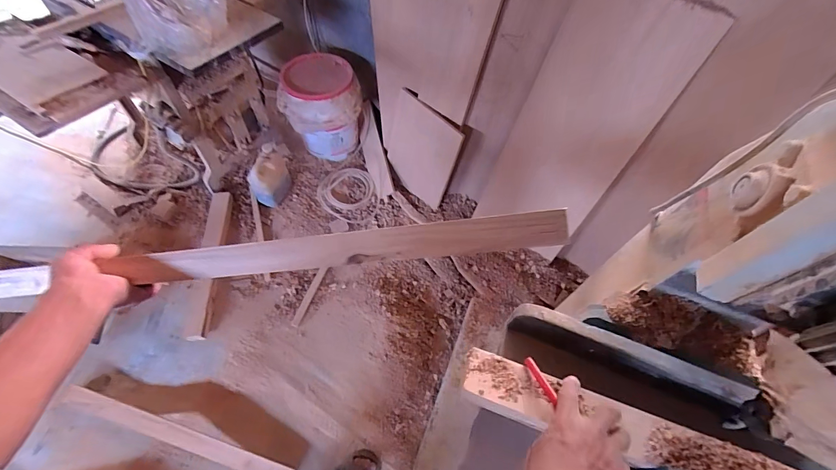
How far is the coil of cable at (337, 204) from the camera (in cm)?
166.8
